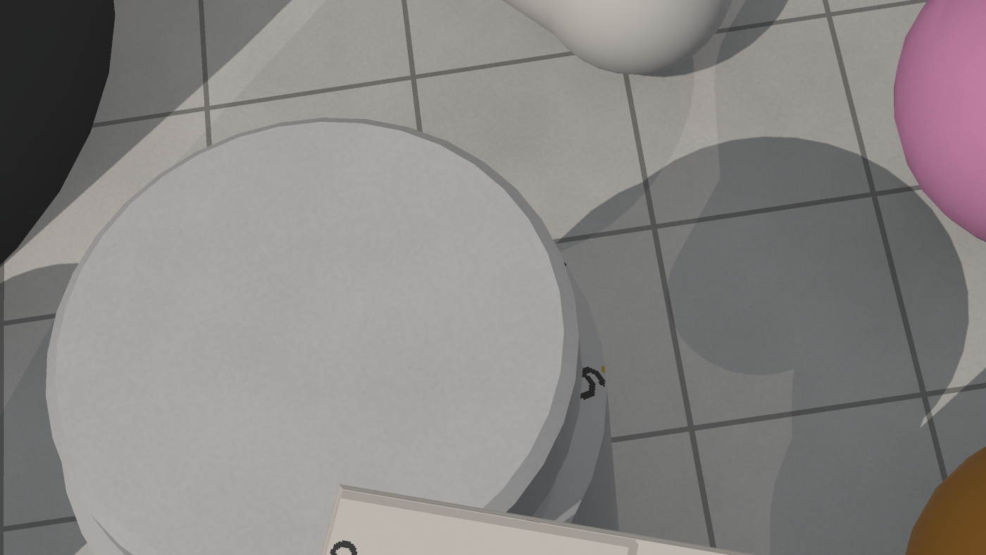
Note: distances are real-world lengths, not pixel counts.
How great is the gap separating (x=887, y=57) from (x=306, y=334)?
217 mm

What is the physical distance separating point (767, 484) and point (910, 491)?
2.9 centimetres

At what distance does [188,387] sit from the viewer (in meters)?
0.266

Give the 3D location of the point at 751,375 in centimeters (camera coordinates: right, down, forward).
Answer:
(5.5, 2.1, 40.6)

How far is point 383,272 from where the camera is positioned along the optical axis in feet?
0.891

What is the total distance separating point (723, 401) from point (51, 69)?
0.542ft

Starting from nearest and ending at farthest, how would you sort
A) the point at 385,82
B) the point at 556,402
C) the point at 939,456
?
the point at 556,402 → the point at 939,456 → the point at 385,82

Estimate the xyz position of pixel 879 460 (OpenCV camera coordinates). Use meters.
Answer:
(0.080, 0.038, 0.394)

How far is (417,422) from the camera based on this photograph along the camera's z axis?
0.260 m

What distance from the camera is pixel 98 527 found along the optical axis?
0.906ft

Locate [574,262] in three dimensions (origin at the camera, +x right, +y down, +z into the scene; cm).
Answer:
(1.8, -0.3, 42.2)

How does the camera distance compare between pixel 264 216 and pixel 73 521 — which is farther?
pixel 73 521

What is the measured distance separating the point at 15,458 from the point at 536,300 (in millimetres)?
185

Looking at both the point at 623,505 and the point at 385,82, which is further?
the point at 385,82

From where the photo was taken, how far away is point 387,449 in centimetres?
25.9

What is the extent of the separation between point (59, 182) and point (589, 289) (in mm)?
127

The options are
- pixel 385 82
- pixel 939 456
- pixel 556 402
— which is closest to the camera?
pixel 556 402

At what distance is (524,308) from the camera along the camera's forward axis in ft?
0.876

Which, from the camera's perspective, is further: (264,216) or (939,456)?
(939,456)

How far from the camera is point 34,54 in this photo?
412mm

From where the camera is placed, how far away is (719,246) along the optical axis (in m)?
0.421

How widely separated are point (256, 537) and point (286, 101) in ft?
0.688

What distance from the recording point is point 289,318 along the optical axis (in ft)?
0.884
